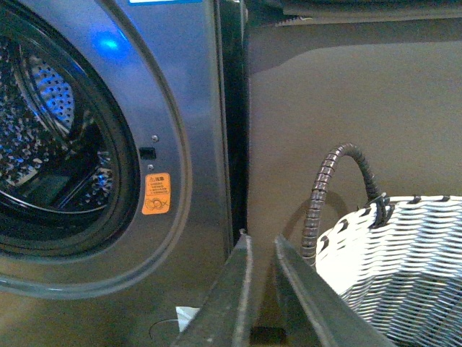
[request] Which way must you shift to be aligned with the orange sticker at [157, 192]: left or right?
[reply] left
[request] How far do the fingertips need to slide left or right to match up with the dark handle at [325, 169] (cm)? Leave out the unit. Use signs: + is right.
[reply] 6.3
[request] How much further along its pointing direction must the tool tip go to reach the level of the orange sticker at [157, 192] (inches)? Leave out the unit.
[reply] 8.7
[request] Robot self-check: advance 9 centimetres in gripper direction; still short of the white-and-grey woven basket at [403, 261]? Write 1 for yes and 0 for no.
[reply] 1
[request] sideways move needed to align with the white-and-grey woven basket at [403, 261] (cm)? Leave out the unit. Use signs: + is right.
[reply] 20.4
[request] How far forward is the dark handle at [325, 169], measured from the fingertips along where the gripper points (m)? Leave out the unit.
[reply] 0.114
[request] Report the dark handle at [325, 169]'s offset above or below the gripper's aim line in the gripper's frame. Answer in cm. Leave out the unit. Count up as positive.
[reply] -3.3
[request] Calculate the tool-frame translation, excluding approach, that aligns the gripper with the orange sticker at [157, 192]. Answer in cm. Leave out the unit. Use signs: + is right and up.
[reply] (-10.0, -12.4)
